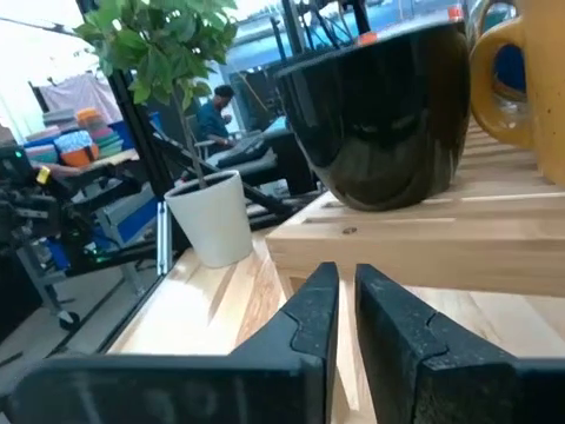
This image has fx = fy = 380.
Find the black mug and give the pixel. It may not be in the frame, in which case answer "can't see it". (383, 112)
